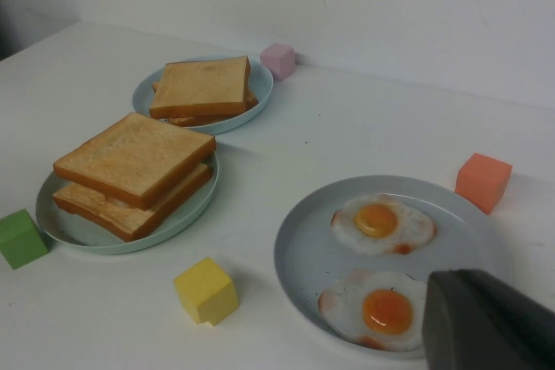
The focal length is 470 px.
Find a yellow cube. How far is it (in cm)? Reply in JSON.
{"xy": [205, 291], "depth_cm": 35.2}
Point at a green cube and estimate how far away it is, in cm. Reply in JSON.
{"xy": [18, 238], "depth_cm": 42.2}
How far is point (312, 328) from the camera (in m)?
0.360
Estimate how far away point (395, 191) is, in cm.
44.5
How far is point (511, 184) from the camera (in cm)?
45.3
